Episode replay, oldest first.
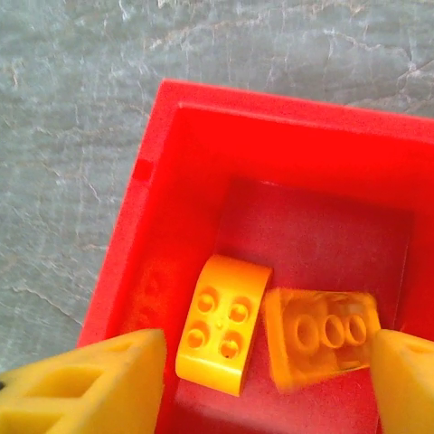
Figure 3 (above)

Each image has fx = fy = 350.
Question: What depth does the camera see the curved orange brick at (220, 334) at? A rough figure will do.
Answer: 16 centimetres.

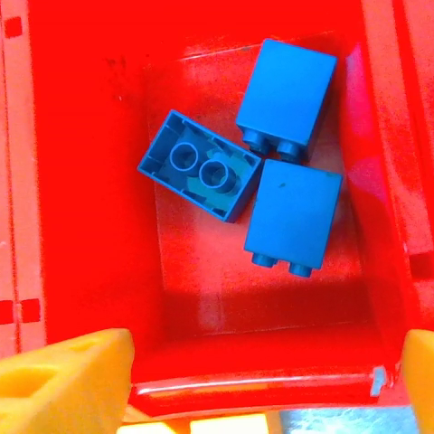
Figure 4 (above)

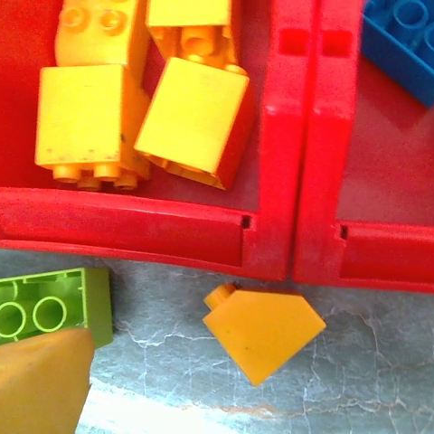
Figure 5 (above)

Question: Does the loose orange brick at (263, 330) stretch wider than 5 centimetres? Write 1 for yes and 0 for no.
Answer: 0

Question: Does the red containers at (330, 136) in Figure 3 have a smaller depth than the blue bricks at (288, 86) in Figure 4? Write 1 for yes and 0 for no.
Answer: 1

